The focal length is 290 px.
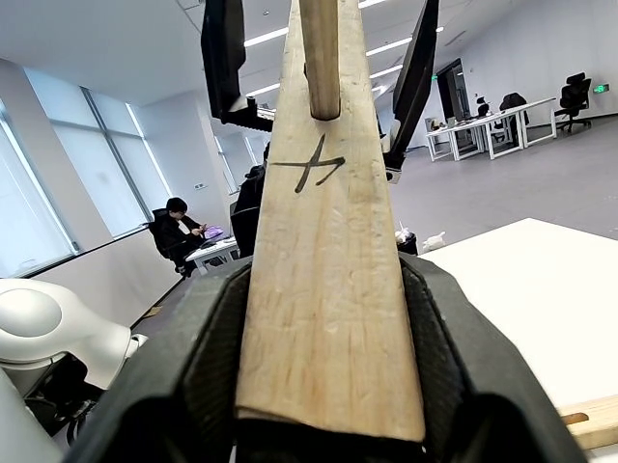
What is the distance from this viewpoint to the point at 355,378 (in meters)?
0.068

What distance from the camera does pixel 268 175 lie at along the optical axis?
9.0cm

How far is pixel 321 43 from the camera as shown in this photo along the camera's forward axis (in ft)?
0.281

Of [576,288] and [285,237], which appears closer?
[285,237]

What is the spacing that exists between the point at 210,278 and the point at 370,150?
6.0 cm

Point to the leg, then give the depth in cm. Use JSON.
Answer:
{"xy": [328, 242], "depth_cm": 8.4}

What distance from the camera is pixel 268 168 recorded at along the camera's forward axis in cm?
9.0

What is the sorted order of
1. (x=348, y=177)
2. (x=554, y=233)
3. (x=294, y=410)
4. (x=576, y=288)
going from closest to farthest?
(x=294, y=410), (x=348, y=177), (x=576, y=288), (x=554, y=233)

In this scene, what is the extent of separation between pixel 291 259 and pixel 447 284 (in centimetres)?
3.8

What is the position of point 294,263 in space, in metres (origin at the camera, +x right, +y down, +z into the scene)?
(-0.007, 0.005, 0.078)

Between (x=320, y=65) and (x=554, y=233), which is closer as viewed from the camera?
(x=320, y=65)

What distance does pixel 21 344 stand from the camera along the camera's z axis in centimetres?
23.1

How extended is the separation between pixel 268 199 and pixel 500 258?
0.684m

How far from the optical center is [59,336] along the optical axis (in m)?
0.252

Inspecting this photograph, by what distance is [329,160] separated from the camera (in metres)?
0.092

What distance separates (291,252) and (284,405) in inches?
1.42

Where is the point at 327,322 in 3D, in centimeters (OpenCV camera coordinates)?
(0.2, 1.9, 7.4)

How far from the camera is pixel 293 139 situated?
3.78 inches
